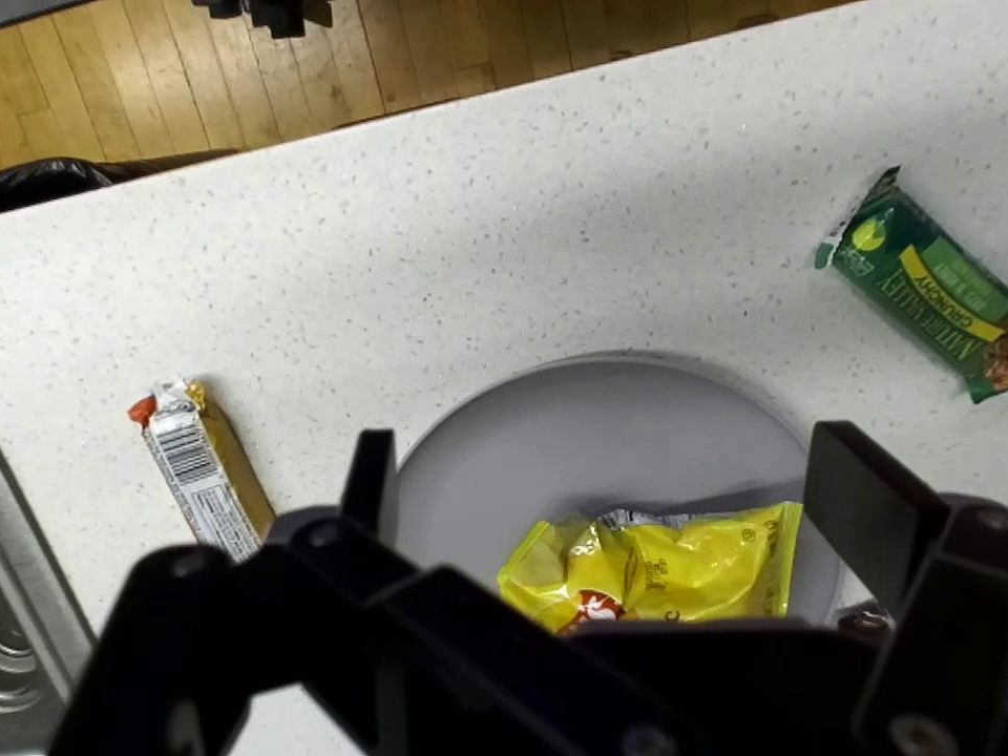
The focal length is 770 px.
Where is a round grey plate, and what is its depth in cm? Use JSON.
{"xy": [603, 432], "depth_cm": 41.7}
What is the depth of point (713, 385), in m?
0.40
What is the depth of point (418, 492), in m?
0.44
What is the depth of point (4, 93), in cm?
123.3
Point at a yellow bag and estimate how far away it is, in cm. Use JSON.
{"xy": [626, 565], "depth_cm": 39.8}
